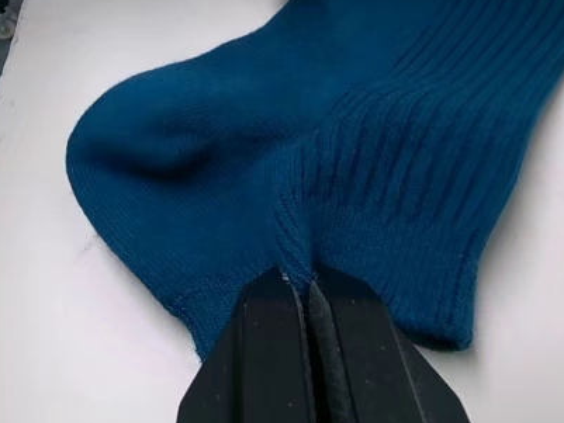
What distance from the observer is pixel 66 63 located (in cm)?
16.3

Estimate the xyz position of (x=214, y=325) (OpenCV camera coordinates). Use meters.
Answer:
(-0.012, 0.021, 0.099)

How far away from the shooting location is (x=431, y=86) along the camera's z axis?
12.0cm

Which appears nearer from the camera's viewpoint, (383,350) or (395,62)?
(383,350)

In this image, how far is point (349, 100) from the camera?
0.12 metres

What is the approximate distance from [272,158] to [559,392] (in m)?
0.07

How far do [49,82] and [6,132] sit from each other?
2.1 cm

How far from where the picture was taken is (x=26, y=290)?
11.6cm

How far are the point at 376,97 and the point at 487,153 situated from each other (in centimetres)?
2.5

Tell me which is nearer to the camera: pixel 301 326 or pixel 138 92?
pixel 301 326

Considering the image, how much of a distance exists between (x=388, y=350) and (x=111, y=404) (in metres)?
0.06

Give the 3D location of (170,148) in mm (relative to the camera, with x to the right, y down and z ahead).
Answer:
(-24, -14, 120)

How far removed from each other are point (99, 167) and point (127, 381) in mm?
49

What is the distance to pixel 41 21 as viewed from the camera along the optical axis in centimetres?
18.0

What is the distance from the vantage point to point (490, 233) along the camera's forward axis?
102mm

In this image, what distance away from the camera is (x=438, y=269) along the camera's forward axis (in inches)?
3.87

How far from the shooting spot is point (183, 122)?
122mm

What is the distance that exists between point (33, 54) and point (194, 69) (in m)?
0.07

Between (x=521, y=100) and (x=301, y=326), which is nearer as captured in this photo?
(x=301, y=326)

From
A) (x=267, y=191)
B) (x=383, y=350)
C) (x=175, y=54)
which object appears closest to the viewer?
(x=383, y=350)

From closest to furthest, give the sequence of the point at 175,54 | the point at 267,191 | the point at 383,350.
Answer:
the point at 383,350
the point at 267,191
the point at 175,54

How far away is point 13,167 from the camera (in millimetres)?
138

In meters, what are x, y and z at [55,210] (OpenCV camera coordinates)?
(-0.053, 0.000, 0.126)
